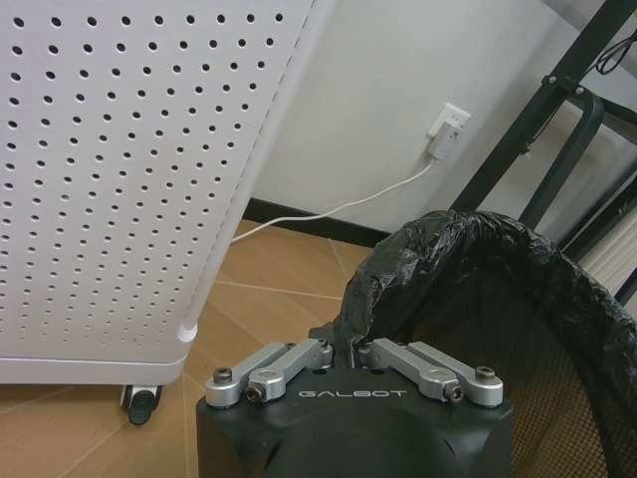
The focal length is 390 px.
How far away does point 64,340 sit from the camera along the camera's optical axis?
0.38 meters

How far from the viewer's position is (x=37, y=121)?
258 millimetres

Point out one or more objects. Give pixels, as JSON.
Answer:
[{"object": "trash bin", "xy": [518, 300]}]

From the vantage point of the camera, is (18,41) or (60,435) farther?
(60,435)

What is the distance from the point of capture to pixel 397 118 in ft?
2.94

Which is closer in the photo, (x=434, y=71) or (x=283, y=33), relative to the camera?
(x=283, y=33)

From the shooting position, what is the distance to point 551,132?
3.461 feet

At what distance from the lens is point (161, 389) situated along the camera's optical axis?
0.48m

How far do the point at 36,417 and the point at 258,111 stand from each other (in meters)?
0.42

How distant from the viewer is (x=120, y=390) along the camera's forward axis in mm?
501

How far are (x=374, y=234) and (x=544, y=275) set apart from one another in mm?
839

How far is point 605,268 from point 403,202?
784 millimetres

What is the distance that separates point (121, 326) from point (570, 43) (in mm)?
1080

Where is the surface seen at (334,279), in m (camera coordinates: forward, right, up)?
(0.928, 0.038, -0.083)

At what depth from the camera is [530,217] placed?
2.629ft

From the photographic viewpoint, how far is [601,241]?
123.7cm

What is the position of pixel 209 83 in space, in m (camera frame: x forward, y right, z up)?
(0.273, -0.076, 0.112)

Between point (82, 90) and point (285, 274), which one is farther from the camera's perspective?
point (285, 274)
